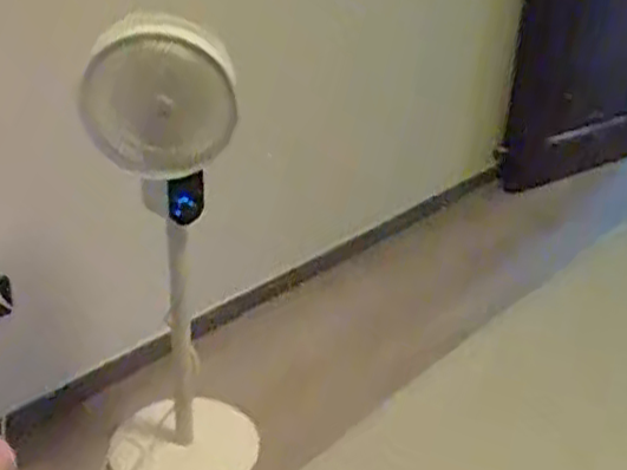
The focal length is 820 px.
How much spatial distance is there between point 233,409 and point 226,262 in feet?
1.416

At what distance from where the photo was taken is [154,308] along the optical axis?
5.401 ft

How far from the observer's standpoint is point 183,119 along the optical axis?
51.46 inches

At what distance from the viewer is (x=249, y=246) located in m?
1.450

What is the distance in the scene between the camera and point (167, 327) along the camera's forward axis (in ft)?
5.493

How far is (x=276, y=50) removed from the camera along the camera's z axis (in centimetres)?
108.6

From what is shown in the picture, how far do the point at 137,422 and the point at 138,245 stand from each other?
40.9cm

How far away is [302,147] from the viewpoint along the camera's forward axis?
113.8 centimetres

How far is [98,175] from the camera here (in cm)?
149.2

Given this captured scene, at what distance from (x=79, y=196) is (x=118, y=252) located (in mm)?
125

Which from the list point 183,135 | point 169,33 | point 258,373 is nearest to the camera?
point 169,33

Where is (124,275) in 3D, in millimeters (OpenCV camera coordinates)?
(-362, 78, 1575)

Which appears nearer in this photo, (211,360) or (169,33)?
(169,33)

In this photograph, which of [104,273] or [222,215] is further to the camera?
[104,273]

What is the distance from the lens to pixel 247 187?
1.347 meters

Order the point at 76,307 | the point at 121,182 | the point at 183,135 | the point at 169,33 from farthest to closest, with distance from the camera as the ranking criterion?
the point at 76,307 → the point at 121,182 → the point at 183,135 → the point at 169,33

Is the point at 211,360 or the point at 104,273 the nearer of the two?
the point at 104,273

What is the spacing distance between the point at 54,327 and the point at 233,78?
734 mm

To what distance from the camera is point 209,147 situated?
1340 millimetres

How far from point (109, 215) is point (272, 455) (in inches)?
26.58

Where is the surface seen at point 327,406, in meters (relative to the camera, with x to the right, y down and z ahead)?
(0.030, 0.368, 1.752)

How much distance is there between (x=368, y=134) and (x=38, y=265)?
0.870 m

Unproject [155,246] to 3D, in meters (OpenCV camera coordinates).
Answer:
(-0.289, 0.021, 1.501)
